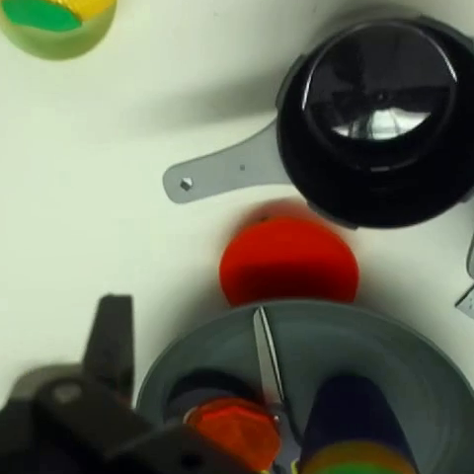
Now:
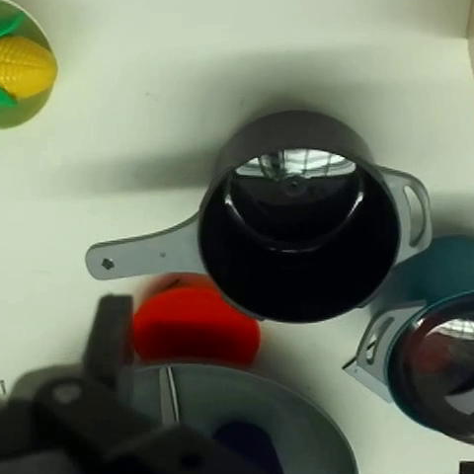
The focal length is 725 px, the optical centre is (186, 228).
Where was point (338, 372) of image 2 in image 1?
[450, 308]
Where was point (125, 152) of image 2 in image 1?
[198, 79]
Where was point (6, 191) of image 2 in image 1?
[83, 134]
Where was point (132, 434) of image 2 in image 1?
on the gripper
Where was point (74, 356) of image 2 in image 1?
[165, 310]
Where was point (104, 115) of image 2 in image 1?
[173, 41]
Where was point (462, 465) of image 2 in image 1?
out of view
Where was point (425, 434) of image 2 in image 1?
out of view
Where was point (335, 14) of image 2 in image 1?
out of view
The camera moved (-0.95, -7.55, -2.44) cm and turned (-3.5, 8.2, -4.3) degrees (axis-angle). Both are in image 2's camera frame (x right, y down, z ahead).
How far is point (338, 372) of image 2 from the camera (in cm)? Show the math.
Match in image 1: (450, 308)
Lens distortion: small
Corrected for the turn = (450, 308) rotated by (3.5, -8.2, 4.3) degrees = (332, 276)
Disparity in y = 276 - 372 = -96 px
Pixels from centre = 276 - 228 = 48 px
Depth = (focal length * move down - pixels from centre * move ahead) / disparity = (725 * (-7.55) - 48 * (-2.44)) / (-96) = (-5473.75 - (-117.12)) / (-96) = -5356.63 / (-96) = 55.8 cm
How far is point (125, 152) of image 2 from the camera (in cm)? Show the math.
Match in image 1: (198, 79)
Lens distortion: small
Corrected for the turn = (198, 79) rotated by (3.5, -8.2, 4.3) degrees = (106, 28)
Disparity in y = 28 - 152 = -124 px
Pixels from centre = 28 - 228 = -200 px
Depth = (focal length * move down - pixels from centre * move ahead) / disparity = (725 * (-7.55) - (-200) * (-2.44)) / (-124) = (-5473.75 - 488) / (-124) = -5961.75 / (-124) = 48.1 cm
